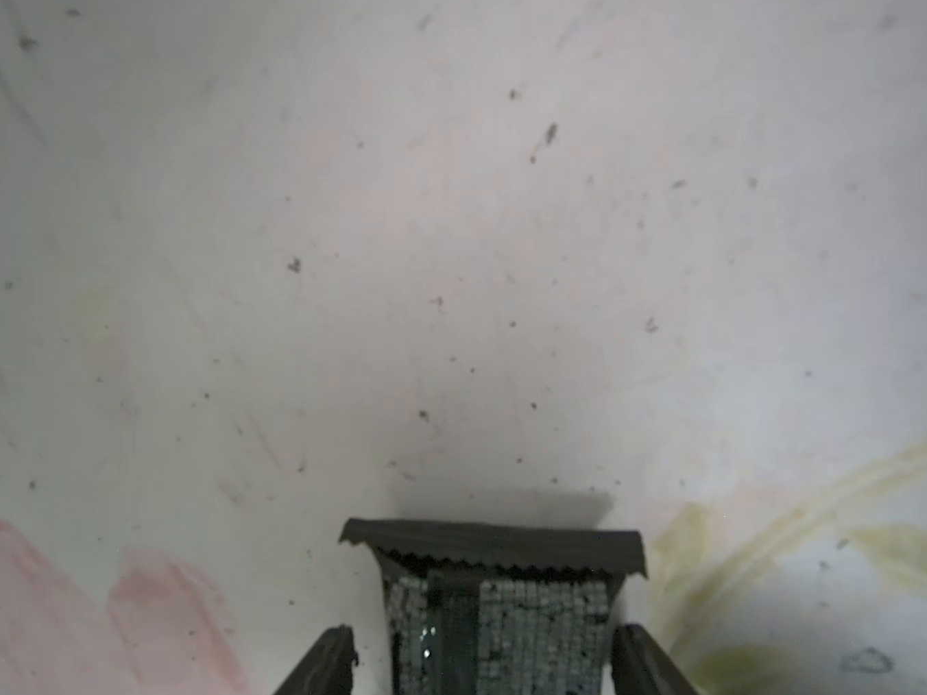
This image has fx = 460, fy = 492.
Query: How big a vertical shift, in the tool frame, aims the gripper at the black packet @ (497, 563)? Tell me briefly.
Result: Go 0.026 meters up.
